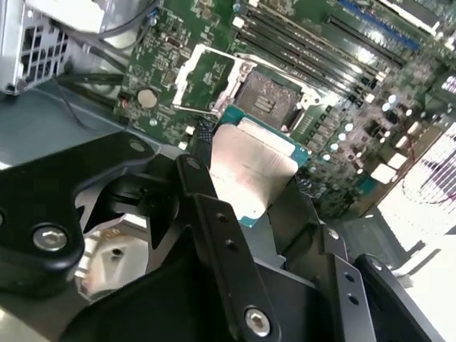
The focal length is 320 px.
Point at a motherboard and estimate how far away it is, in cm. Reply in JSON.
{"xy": [335, 75], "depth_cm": 31.6}
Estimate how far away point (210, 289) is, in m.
0.068
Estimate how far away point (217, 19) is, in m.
0.296
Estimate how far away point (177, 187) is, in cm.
10.1
